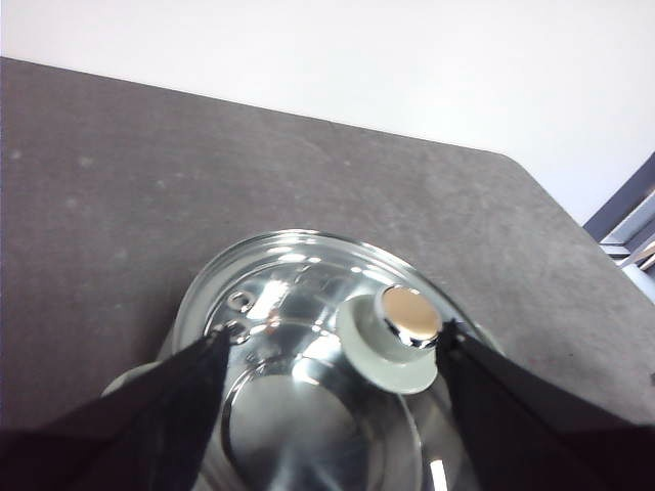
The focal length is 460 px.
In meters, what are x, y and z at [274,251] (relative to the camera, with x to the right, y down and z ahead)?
(-0.045, 0.004, 0.343)

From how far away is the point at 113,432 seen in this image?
0.253ft

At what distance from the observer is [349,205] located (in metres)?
0.683

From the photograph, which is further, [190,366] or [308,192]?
[308,192]

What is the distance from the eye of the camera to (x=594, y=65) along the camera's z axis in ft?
3.267

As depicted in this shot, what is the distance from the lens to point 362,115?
879 mm

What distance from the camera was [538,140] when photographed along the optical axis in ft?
3.670

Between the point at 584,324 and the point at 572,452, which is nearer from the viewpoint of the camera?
the point at 572,452

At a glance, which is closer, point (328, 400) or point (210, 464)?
point (210, 464)

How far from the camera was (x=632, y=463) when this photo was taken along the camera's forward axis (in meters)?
0.060

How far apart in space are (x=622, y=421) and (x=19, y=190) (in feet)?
1.733

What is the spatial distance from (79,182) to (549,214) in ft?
2.869

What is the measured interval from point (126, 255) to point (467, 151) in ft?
2.663

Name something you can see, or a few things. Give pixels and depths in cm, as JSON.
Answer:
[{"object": "lid", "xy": [297, 338], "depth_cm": 38.1}, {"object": "knob", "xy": [407, 324], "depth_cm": 25.5}]

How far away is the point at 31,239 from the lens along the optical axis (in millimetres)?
424

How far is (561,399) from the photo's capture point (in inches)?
3.45

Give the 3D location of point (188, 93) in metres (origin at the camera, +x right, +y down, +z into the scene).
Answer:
(-0.226, -0.236, 0.719)

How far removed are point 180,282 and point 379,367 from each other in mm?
268
